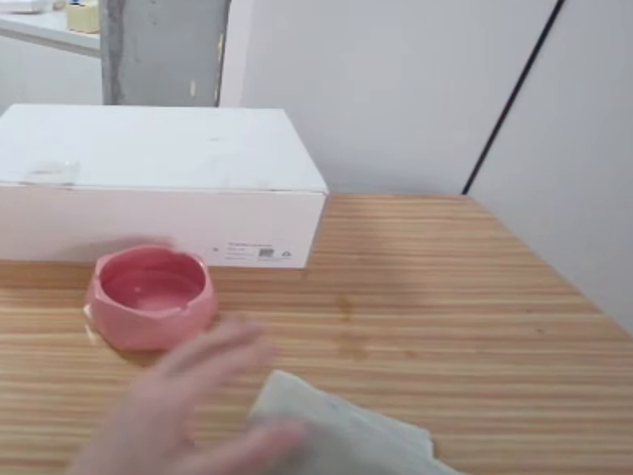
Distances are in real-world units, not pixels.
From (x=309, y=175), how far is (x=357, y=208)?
0.620 ft

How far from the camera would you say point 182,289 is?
0.48 metres

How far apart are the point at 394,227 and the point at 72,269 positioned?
14.34 inches

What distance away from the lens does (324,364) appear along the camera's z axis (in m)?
0.46

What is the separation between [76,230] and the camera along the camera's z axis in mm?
449

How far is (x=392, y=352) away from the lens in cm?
49.2

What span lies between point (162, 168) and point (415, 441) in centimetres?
31.6

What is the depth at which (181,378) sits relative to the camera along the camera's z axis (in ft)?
0.95

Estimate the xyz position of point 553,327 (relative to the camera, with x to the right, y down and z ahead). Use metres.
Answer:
(0.191, 0.092, 0.560)

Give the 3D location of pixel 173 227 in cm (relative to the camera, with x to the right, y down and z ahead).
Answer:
(-13.0, -0.8, 47.0)

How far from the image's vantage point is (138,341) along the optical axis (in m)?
0.41

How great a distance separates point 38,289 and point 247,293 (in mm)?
200

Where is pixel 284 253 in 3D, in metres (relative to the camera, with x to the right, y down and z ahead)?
(-0.033, 0.019, 0.528)

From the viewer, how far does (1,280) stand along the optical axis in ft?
1.50

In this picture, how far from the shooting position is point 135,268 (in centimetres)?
45.0

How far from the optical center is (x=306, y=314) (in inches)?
19.72

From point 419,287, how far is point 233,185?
0.23 m
